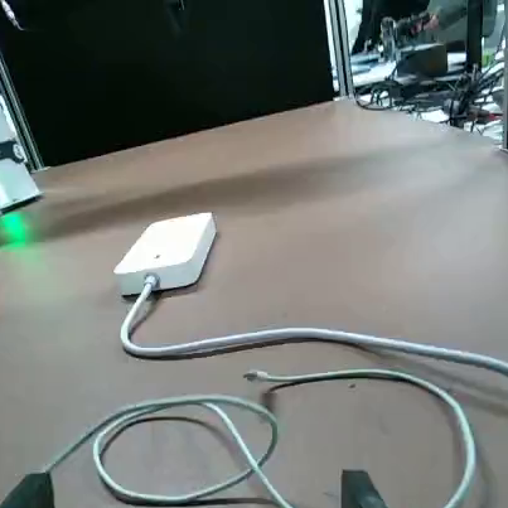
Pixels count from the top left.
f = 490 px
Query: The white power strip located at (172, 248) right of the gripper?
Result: no
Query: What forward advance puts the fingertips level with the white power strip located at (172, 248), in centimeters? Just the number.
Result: 40
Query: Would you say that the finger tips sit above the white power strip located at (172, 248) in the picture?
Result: no
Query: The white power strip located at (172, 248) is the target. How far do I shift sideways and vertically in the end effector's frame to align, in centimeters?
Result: left by 6 and up by 7
